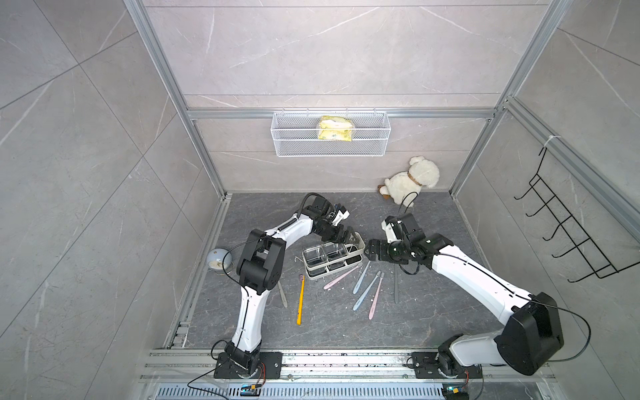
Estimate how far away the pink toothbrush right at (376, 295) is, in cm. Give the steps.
Edge pixels: (369, 318), (382, 272)
Actual span: about 17.8 cm
Apparent span = sqrt((382 - 369)^2 + (318 - 272)^2) = 48 px
Focal length: about 240 px
Depth = focal length * actual span / apparent span = 240 * 17.8 / 48 = 89.0 cm
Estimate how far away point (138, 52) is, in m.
0.73
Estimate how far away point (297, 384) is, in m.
0.72
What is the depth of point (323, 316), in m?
0.85
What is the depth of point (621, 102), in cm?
56.5
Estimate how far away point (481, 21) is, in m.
0.73
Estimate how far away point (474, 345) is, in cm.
56.3
